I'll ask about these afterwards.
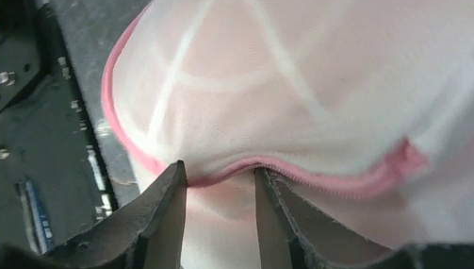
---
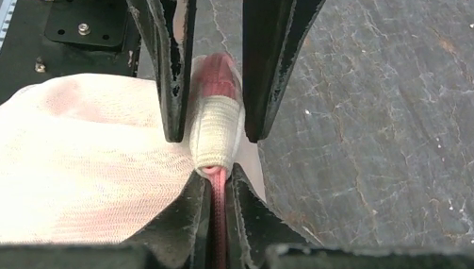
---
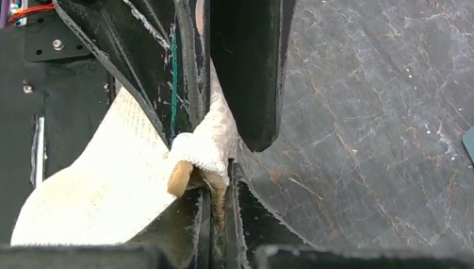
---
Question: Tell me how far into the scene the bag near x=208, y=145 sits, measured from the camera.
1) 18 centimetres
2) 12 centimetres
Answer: 2

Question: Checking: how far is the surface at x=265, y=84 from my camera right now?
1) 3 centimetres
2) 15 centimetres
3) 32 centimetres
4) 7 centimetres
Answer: 2

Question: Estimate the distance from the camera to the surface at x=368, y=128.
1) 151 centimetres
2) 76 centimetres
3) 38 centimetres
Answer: 3

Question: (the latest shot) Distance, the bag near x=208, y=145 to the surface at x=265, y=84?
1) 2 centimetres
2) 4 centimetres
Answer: 2

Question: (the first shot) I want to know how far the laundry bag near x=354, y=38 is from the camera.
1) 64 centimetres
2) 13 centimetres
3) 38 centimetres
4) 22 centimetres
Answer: 2

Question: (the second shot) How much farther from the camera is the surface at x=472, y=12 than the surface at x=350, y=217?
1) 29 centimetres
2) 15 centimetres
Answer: 2

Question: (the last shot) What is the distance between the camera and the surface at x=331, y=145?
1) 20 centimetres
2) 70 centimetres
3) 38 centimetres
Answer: 3

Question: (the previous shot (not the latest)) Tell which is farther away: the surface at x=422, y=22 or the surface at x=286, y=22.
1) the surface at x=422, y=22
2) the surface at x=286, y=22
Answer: 1

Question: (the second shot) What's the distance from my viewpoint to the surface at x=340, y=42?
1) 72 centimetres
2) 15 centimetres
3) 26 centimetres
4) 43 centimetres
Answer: 4

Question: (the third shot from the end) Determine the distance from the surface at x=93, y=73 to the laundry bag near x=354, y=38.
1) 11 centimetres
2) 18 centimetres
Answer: 2

